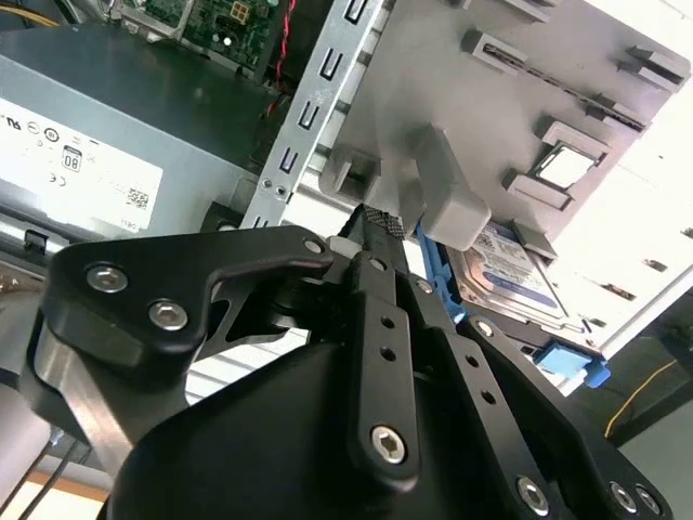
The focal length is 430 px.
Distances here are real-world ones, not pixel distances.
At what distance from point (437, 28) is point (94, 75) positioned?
22.5cm

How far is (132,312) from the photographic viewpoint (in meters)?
0.069

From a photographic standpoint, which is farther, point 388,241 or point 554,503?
point 388,241

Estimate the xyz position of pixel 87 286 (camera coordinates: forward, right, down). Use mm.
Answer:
(69, -42, 5)

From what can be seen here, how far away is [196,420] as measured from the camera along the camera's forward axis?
61mm

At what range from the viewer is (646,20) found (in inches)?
11.87

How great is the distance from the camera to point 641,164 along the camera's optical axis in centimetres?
35.8

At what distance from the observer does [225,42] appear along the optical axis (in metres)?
0.294

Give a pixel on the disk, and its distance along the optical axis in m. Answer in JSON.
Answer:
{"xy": [513, 276], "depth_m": 0.298}

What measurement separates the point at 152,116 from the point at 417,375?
7.12 inches

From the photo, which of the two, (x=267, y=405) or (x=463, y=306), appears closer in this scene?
(x=267, y=405)

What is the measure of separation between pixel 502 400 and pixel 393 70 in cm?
29.0

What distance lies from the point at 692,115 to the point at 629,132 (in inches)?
2.76

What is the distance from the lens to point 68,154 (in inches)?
8.10

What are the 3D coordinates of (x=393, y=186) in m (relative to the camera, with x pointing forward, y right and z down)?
(0.370, 0.042, -0.061)

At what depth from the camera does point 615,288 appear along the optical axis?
427 millimetres

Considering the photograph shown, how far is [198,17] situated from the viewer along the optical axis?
29.3 cm

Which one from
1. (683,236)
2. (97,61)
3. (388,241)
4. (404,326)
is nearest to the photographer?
(404,326)
